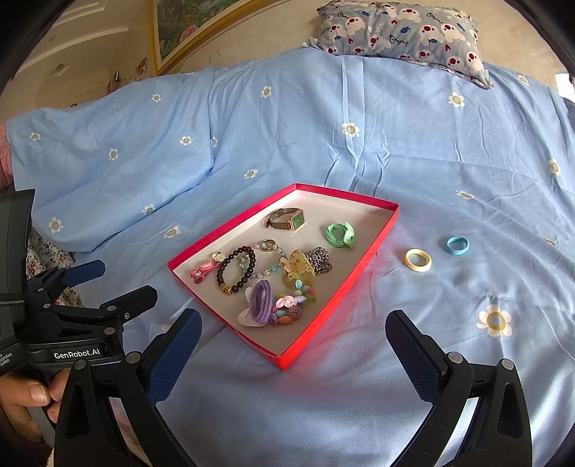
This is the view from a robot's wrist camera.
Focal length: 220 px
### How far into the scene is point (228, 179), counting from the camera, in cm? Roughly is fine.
67 centimeters

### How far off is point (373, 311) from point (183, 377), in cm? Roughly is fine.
19 centimeters

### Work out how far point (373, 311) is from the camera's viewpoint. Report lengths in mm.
191 millimeters

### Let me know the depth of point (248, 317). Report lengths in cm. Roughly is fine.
21 centimeters

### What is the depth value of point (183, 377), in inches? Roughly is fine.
6 inches

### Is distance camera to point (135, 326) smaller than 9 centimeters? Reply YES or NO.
NO

